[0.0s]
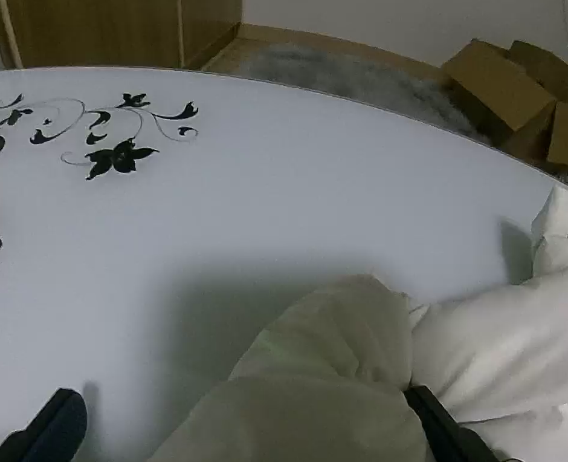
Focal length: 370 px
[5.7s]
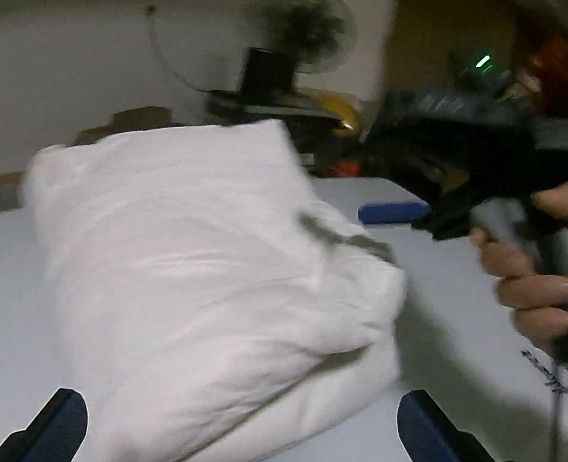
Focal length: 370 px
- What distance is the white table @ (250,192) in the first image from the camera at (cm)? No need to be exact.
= 19
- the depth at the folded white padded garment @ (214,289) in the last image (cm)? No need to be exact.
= 31
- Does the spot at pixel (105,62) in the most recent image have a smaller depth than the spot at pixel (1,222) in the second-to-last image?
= no
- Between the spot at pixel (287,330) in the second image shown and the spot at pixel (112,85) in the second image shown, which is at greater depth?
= spot at pixel (112,85) in the second image shown
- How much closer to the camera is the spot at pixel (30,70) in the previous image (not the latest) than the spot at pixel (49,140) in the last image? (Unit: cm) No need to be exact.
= 114
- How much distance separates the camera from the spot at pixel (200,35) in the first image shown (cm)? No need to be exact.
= 100
